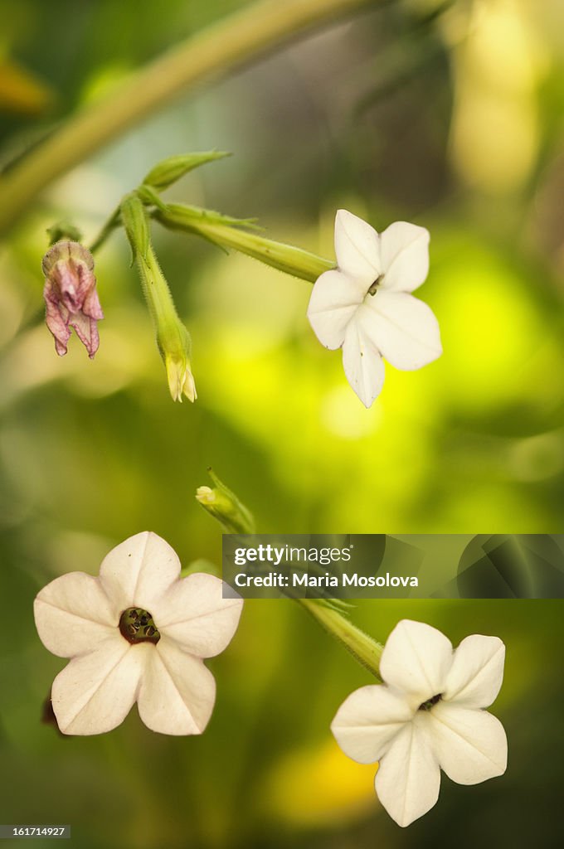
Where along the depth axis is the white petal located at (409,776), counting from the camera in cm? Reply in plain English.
About 25.8 cm from the camera.
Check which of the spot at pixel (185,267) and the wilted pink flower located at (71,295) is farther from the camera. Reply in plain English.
The spot at pixel (185,267) is further.
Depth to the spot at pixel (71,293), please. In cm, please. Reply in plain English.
That's 25.2 cm.
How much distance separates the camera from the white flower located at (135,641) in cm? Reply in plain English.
26.1 cm.
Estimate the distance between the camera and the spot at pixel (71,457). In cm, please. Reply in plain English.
38.4 cm.
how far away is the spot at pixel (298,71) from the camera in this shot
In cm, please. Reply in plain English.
It's 39.1 cm away.
